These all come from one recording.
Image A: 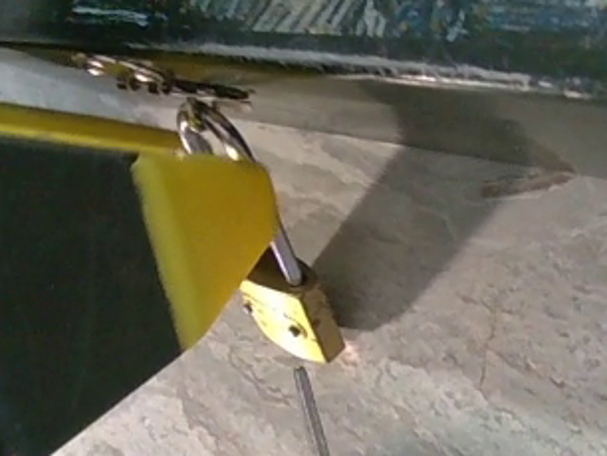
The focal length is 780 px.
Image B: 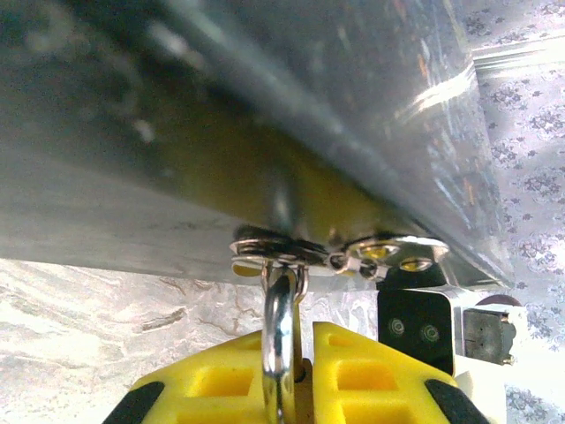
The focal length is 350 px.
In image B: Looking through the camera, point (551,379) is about 50.5 cm away.
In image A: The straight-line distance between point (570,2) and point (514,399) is 11.0 cm.
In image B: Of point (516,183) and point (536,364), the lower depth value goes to point (536,364).
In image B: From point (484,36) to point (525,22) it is 6.5 cm.
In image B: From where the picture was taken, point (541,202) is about 57.6 cm away.
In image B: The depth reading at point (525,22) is 59.3 cm.
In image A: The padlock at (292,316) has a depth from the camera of 19.4 cm.
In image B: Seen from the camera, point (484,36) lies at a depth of 64.1 cm.
